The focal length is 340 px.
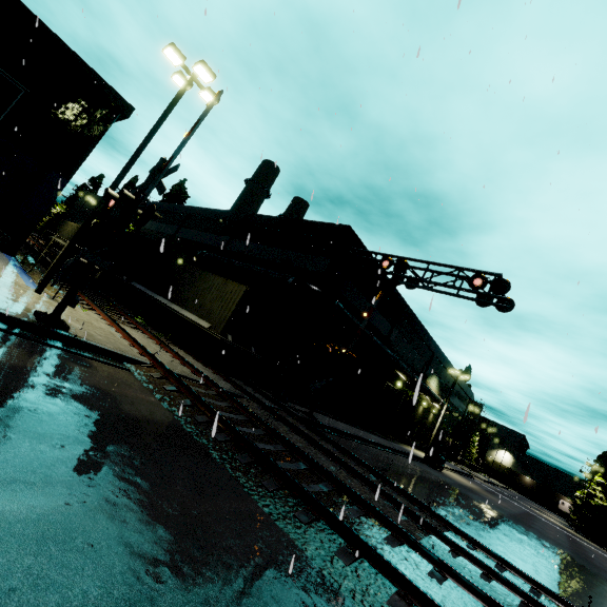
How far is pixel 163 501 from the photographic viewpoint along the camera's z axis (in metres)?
4.28

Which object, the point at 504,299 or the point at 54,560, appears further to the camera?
the point at 504,299

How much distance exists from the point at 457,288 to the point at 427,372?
983 inches

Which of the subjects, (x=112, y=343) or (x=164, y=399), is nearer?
(x=164, y=399)

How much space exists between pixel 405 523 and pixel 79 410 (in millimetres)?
7792

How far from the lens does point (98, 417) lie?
5.53m

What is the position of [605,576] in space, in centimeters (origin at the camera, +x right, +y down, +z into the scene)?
(1724, 1558, 1966)

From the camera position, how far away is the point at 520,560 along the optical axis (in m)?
12.0

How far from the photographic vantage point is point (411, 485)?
1520cm

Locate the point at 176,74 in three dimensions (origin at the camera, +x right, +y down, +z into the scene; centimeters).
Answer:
(-500, -906, 1307)

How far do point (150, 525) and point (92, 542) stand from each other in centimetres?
71

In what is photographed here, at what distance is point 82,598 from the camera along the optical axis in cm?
258

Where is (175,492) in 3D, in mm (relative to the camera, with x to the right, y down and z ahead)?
(-1709, 2530, 4605)

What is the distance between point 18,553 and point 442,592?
19.4ft

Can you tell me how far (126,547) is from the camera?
3.26 m

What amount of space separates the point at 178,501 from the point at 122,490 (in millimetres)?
740

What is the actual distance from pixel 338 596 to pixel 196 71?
50.3ft

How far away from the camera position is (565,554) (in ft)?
65.1

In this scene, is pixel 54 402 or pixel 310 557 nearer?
pixel 310 557

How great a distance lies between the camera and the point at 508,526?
18864mm

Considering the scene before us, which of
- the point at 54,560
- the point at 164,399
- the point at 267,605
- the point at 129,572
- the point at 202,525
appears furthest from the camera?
the point at 164,399

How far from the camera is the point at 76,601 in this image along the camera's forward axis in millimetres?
2532

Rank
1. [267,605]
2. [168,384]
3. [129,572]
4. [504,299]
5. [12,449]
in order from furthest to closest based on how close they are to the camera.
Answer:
1. [504,299]
2. [168,384]
3. [12,449]
4. [267,605]
5. [129,572]
